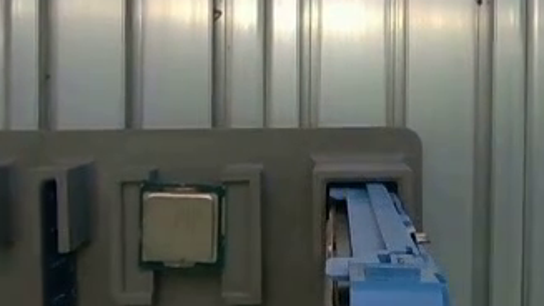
Question: How wide is the processor chip @ (180, 228) where the fingers would close on it?
Answer: 33 millimeters

Question: Along the viewing direction, how far away is the processor chip @ (180, 228)?
Answer: 281 millimeters

Question: Find the depth of the disk @ (385, 303).
Answer: 125 millimeters

